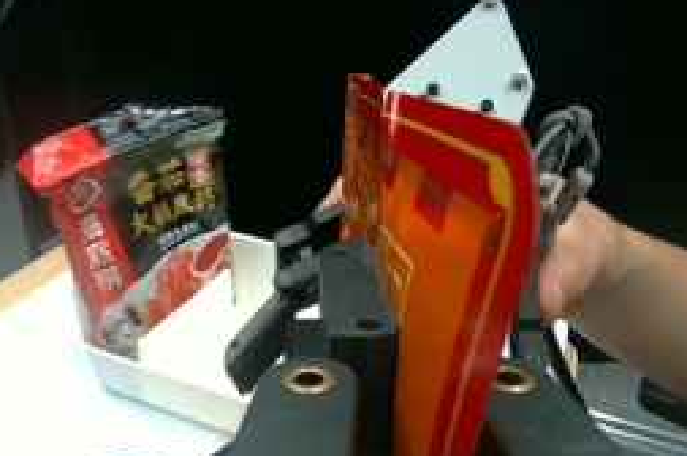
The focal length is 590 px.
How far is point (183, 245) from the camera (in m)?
0.470
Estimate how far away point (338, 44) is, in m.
0.937
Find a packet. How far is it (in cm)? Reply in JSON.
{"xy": [123, 175], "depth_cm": 40.8}
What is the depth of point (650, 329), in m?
0.347
